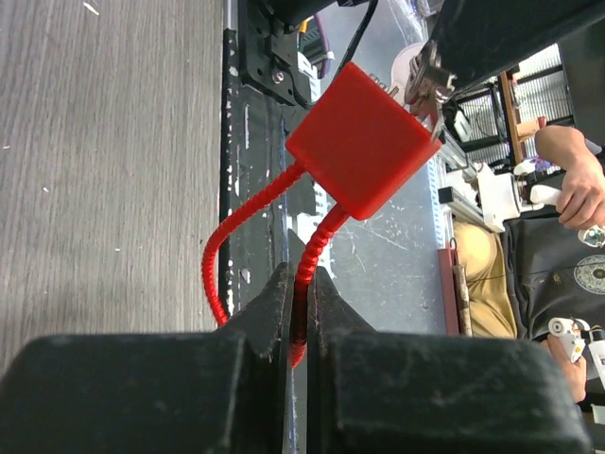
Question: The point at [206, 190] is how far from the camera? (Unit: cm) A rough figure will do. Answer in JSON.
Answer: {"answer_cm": 25}

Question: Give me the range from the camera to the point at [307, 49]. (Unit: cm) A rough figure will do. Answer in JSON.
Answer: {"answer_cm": 41}

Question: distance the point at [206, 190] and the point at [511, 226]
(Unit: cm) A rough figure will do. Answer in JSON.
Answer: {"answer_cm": 103}

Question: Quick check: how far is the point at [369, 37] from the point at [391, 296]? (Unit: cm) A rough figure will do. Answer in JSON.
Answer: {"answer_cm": 37}

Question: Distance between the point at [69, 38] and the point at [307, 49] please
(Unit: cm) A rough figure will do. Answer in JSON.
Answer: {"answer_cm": 27}

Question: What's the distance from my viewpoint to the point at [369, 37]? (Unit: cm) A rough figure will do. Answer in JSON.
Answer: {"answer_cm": 54}

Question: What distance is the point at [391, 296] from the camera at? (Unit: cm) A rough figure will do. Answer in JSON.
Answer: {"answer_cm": 46}

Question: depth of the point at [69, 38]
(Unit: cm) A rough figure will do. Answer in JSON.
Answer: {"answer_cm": 20}

